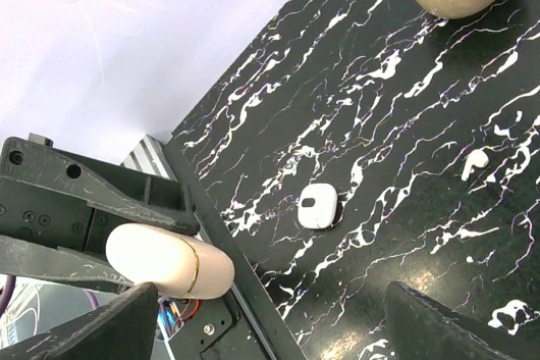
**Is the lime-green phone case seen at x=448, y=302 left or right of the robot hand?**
I'd need a view that shows the lime-green phone case, and this one doesn't.

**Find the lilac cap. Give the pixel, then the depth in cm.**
I can't answer that: there isn't a lilac cap in the photo.

